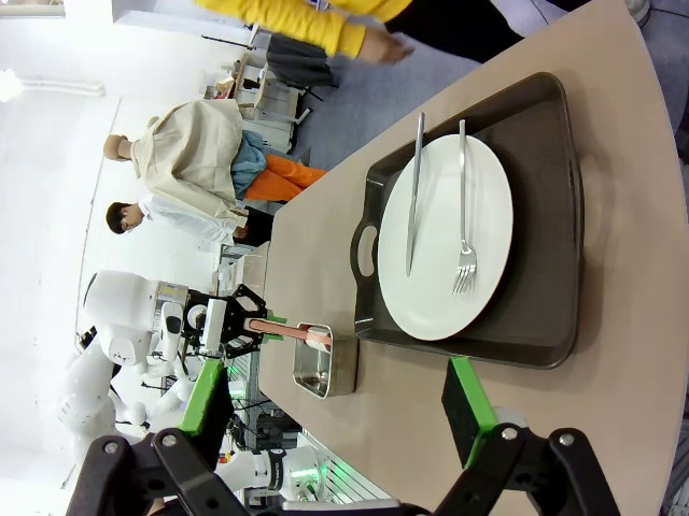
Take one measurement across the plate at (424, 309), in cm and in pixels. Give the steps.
Real span ≈ 21.1 cm
Edges: (423, 338), (459, 171)
Span in the image = √((459 - 423)² + (338 - 171)²) = 171 px
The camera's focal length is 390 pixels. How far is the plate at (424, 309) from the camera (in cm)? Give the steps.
Distance from the camera = focal length · real span / span in the image = 390 · 21.1 / 171 = 48.1 cm
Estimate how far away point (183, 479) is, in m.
0.077
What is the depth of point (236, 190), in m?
2.081
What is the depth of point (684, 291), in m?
0.219
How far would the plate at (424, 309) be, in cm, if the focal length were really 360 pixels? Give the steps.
Distance from the camera = focal length · real span / span in the image = 360 · 21.1 / 171 = 44.4 cm
